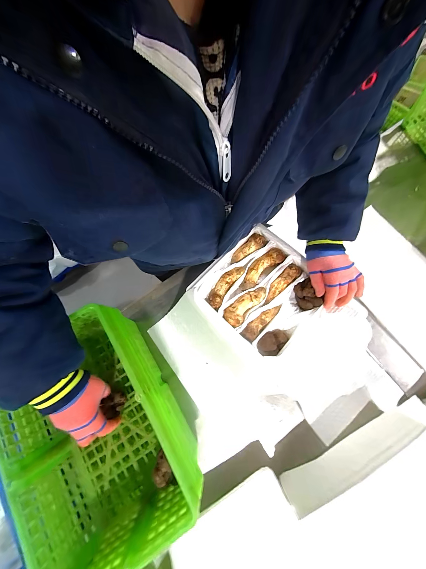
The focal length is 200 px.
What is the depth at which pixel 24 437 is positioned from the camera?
31.5 centimetres

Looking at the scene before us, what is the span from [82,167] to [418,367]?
26.25 inches

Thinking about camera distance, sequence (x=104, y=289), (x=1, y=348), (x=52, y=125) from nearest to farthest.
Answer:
(x=52, y=125)
(x=1, y=348)
(x=104, y=289)

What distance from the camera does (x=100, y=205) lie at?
0.156 meters

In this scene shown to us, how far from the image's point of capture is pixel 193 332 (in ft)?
1.483

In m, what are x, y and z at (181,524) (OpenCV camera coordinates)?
(-0.041, 0.312, 0.256)

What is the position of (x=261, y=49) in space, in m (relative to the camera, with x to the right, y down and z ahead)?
(0.029, -0.140, 0.117)

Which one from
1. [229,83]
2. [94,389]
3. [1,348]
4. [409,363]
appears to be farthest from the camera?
[409,363]

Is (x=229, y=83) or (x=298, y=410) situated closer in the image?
(x=229, y=83)

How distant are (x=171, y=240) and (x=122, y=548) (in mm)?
431

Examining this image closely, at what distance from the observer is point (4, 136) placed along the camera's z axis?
4.55 inches

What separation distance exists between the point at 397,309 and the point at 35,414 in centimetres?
87.3

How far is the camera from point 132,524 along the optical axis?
305 millimetres

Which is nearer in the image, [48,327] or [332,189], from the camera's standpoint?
[48,327]

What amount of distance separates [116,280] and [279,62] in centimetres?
121.6

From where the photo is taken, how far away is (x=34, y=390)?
0.812 feet

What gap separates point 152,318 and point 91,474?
0.295 metres

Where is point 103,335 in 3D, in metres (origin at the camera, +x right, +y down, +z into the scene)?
(-0.227, 0.105, 0.407)

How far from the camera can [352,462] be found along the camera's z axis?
34.4 cm

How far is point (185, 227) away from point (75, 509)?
47.6 centimetres

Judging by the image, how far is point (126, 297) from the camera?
44.97 inches

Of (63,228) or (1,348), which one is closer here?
(63,228)

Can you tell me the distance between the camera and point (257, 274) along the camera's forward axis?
0.411 meters
